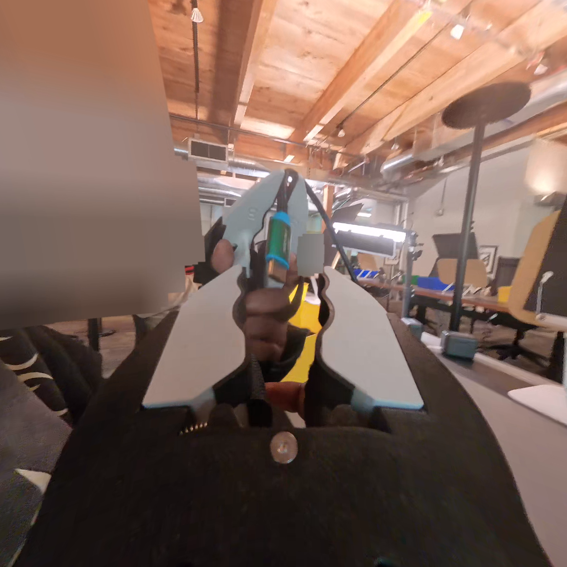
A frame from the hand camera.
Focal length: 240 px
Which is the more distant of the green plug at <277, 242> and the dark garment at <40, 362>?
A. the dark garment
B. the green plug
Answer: A.
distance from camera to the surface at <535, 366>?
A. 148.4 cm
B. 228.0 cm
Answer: B.
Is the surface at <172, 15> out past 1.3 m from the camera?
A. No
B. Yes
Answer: B.
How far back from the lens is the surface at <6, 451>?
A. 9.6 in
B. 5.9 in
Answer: B.
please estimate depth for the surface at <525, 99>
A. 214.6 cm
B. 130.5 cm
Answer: B.
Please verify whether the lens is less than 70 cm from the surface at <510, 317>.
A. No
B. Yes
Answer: A.
